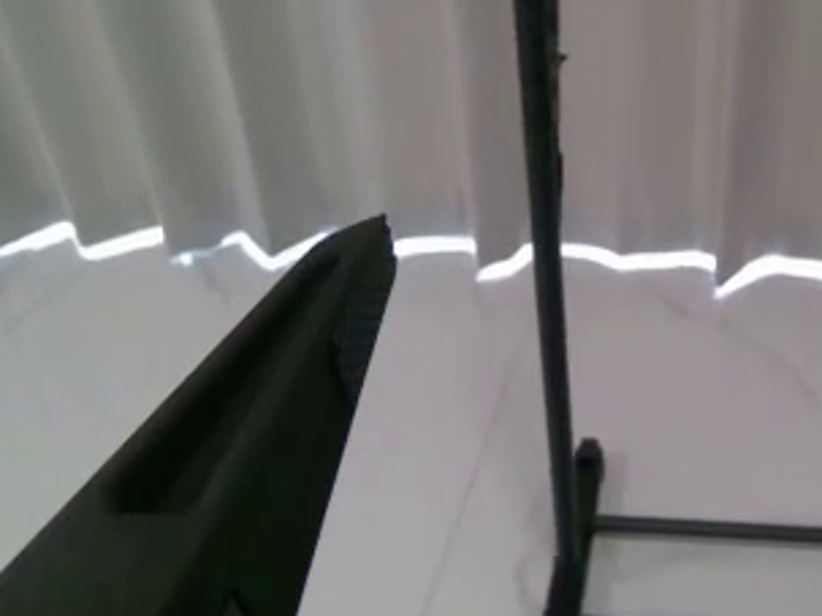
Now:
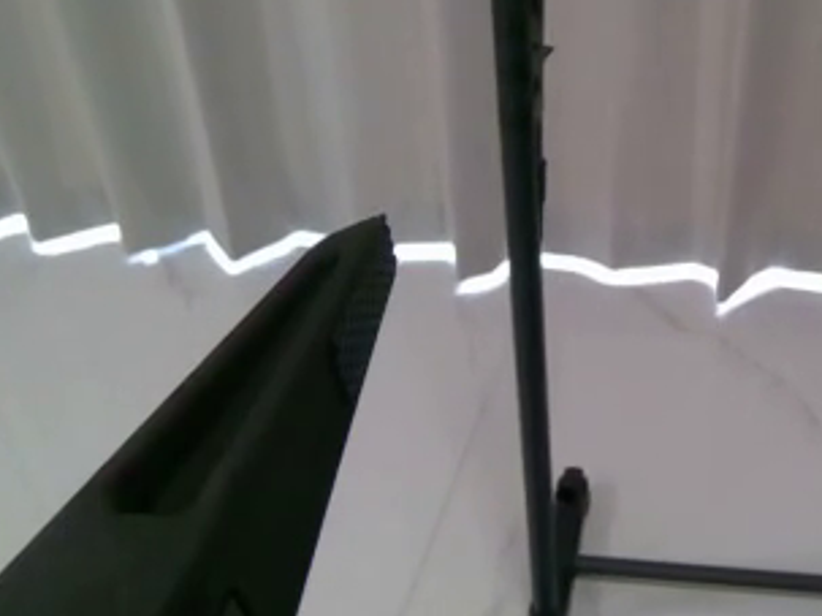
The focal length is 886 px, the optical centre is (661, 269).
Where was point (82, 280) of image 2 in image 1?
[127, 282]
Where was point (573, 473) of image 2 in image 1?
[590, 443]
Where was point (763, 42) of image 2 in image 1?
[756, 44]
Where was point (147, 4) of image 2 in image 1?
[185, 22]
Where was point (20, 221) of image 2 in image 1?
[67, 227]
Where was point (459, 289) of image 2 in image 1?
[479, 276]
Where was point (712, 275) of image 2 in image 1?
[711, 262]
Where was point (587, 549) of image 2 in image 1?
[604, 510]
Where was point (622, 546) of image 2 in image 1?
[636, 507]
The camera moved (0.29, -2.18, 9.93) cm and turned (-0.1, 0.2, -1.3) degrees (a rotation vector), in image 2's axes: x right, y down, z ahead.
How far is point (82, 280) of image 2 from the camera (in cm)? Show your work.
Match in image 1: (127, 282)
Lens distortion: too large to triangulate
Estimated depth ≈ 137.1 cm
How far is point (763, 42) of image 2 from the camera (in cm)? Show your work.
Match in image 1: (756, 44)
Lens distortion: small
Corrected for the turn = (756, 44) rotated by (0.1, -0.2, 1.3) degrees = (758, 45)
Shift in x = 758 − 763 = -5 px, too small to triangulate
Estimated depth ≈ 123.9 cm
